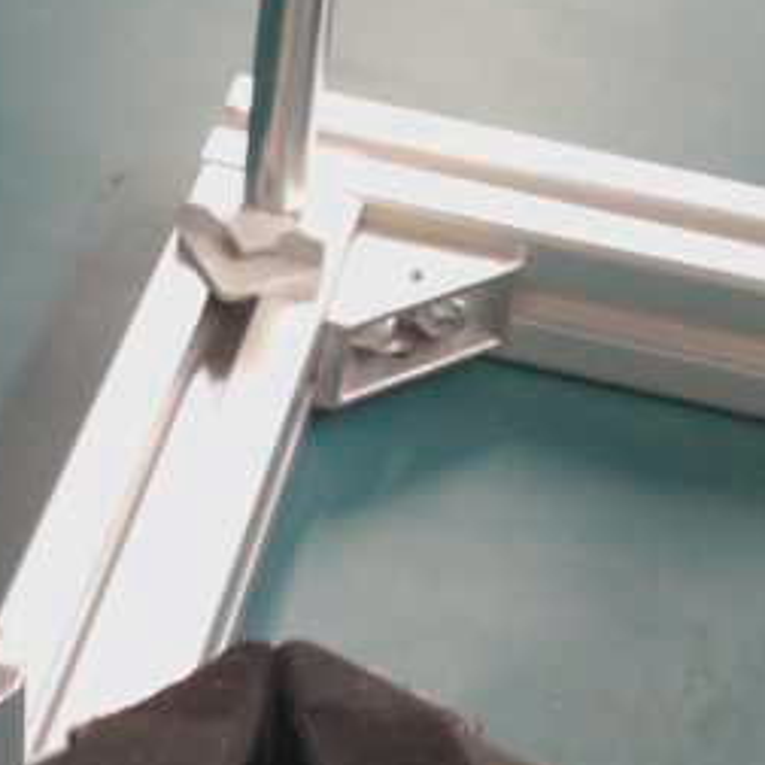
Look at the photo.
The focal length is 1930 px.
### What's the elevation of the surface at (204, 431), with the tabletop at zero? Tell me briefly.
Relative to the tabletop, the height of the surface at (204, 431) is 25 millimetres.

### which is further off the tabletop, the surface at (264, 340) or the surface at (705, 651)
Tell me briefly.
Of the surface at (264, 340) and the surface at (705, 651), the surface at (264, 340) is higher.

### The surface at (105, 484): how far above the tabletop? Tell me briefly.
Measured up from the tabletop, the surface at (105, 484) is at 28 millimetres.

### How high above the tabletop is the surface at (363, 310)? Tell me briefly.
Measured up from the tabletop, the surface at (363, 310) is at 24 millimetres.

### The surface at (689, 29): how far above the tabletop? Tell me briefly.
Relative to the tabletop, the height of the surface at (689, 29) is 0 millimetres.

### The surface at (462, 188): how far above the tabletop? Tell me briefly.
The surface at (462, 188) is 27 millimetres above the tabletop.

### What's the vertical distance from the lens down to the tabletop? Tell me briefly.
The camera is 232 millimetres above the tabletop.

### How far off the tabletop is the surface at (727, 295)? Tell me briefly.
Relative to the tabletop, the height of the surface at (727, 295) is 22 millimetres.

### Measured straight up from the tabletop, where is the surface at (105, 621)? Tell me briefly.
Relative to the tabletop, the height of the surface at (105, 621) is 26 millimetres.

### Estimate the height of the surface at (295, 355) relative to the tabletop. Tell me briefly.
Measured up from the tabletop, the surface at (295, 355) is at 27 millimetres.

